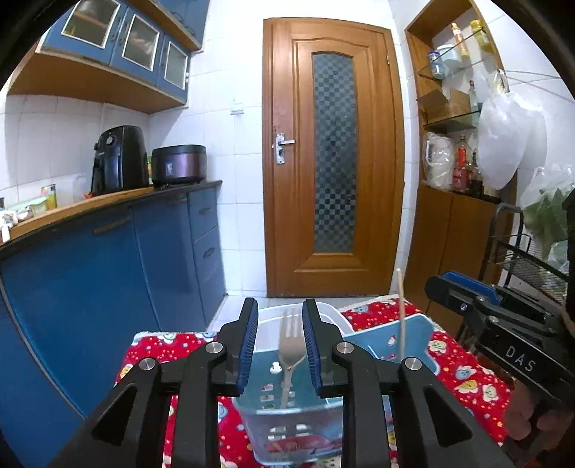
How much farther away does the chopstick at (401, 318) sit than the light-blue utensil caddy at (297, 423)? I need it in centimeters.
approximately 7.5 centimeters

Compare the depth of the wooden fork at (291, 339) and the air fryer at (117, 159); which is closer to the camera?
the wooden fork

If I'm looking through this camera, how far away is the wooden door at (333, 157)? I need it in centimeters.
approximately 124.4 centimeters

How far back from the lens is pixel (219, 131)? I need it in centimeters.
approximately 122.4 centimeters

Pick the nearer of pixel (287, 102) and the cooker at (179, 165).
the cooker at (179, 165)

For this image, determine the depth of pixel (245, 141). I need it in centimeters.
approximately 124.1 centimeters

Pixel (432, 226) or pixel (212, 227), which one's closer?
pixel (432, 226)

